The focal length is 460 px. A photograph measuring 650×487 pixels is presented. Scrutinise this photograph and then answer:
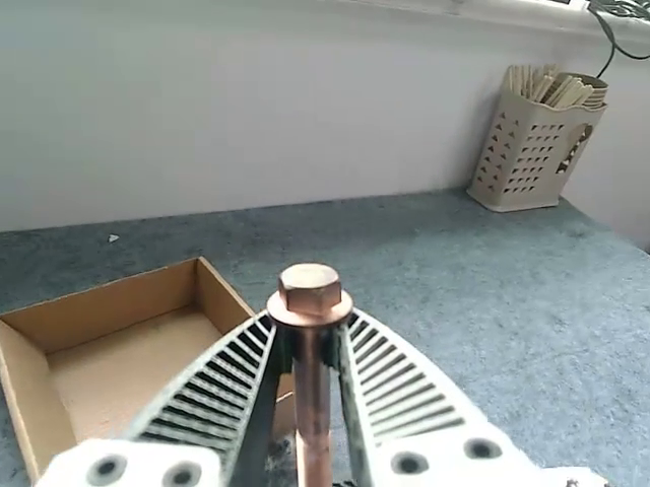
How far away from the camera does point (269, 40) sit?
1.458 feet

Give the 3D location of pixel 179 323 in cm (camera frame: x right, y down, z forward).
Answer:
(-12.1, 6.6, 38.1)

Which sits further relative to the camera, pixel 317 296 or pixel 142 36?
pixel 142 36

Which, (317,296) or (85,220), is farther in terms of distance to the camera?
(85,220)

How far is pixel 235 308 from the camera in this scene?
0.350m

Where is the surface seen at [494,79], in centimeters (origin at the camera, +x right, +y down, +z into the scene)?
(22.0, -21.4, 59.8)

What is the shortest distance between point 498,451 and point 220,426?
49mm

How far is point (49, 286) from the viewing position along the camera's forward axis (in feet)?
1.287

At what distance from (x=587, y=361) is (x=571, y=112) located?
32.5 centimetres

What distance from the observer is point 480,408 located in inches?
14.29

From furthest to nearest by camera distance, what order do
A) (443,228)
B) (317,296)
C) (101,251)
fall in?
(443,228)
(101,251)
(317,296)

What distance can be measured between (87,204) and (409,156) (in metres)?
0.391

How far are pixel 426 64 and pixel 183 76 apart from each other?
0.279m

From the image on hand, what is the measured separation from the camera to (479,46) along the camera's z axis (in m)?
0.555

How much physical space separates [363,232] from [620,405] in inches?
11.80

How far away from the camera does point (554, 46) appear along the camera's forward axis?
0.608 m

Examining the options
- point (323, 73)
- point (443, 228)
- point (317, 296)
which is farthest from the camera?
point (443, 228)

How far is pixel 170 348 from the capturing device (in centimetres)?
35.8

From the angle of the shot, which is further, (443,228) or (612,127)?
(612,127)

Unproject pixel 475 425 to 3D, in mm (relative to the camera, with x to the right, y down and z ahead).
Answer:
(26, 32, 80)

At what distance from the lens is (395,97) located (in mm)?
548

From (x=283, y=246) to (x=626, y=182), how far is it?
27.67 inches

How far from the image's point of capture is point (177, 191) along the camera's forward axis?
0.496 meters
